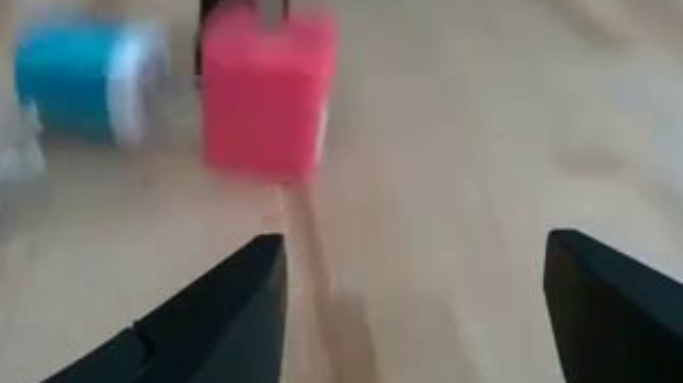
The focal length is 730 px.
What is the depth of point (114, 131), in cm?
20.2
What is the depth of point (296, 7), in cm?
31.8
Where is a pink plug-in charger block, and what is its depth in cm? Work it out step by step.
Location: (267, 65)
Edges: (254, 176), (271, 26)
Span in pixels = sqrt((271 - 254)^2 + (176 - 26)^2) = 151 px
Real span ≈ 4.1 cm
Depth = focal length * real span / span in pixels = 730 * 4.1 / 151 = 19.8 cm
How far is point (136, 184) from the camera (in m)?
0.196
